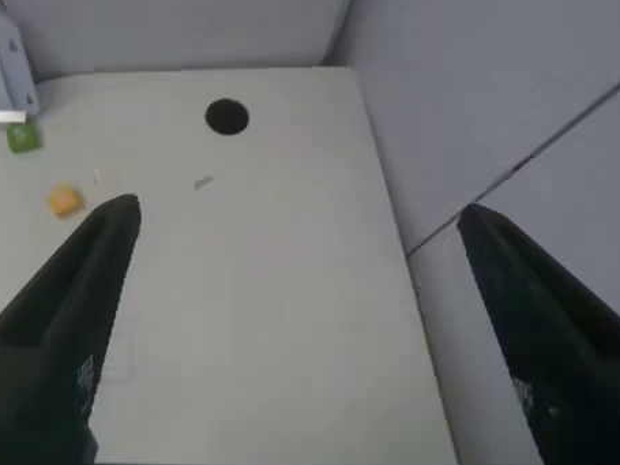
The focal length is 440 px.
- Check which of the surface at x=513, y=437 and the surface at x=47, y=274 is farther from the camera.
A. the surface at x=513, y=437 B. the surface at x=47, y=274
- A. the surface at x=513, y=437
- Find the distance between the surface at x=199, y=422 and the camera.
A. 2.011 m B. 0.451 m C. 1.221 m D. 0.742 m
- B. 0.451 m
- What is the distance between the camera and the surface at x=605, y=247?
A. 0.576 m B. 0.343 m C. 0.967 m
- B. 0.343 m
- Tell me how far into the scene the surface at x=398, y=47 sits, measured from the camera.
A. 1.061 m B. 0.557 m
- B. 0.557 m
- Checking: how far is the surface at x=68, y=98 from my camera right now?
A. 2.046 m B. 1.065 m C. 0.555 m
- C. 0.555 m
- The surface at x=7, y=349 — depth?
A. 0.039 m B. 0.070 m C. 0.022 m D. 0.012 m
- B. 0.070 m
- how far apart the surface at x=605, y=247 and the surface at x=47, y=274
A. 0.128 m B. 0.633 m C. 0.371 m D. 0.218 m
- C. 0.371 m
